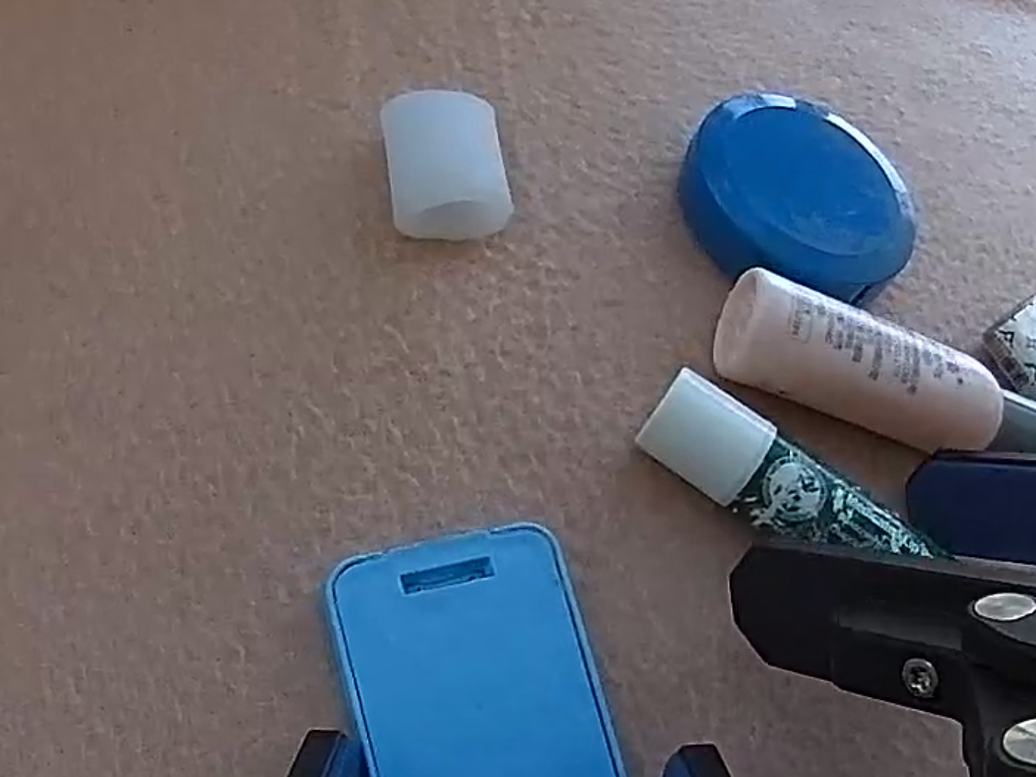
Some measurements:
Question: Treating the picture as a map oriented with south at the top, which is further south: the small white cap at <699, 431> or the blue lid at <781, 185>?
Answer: the blue lid

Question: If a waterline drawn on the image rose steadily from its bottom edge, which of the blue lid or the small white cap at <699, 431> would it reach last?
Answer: the blue lid

